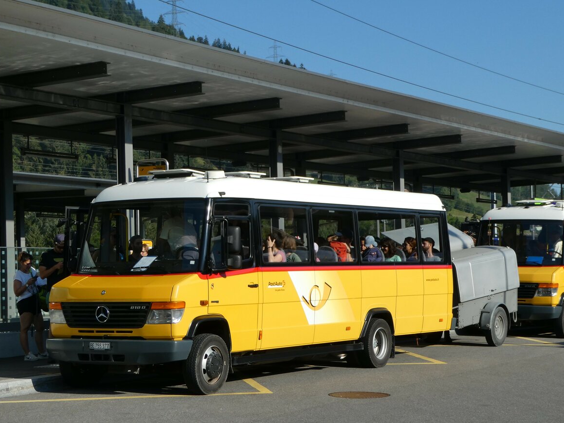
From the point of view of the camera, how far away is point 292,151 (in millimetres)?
31937

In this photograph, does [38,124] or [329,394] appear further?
[38,124]

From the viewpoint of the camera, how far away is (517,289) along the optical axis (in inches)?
719

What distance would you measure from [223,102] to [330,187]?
9.03 m

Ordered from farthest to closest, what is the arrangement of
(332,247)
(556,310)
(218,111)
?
(218,111), (556,310), (332,247)

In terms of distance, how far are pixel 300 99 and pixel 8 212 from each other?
311 inches

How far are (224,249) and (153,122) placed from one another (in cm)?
1230

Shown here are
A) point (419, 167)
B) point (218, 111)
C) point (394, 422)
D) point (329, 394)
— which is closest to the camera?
point (394, 422)

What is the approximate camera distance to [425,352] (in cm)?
1563

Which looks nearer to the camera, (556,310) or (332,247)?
(332,247)

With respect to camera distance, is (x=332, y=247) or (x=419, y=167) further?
(x=419, y=167)

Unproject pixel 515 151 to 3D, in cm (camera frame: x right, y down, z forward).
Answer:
(875, -226, 3176)

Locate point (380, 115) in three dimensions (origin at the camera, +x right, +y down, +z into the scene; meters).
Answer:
(2.79, -2.70, 23.93)

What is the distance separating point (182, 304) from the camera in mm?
10175

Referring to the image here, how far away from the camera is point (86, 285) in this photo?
10.8 m

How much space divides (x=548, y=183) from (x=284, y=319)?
107 ft

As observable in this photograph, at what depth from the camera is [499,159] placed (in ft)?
114

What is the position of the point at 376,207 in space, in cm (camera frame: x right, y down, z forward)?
(156, -7, 1405)

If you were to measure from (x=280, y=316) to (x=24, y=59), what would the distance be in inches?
315

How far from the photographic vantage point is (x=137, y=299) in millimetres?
10270

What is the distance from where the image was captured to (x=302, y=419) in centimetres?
867

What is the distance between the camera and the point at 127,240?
11.0 metres

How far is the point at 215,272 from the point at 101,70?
740 centimetres
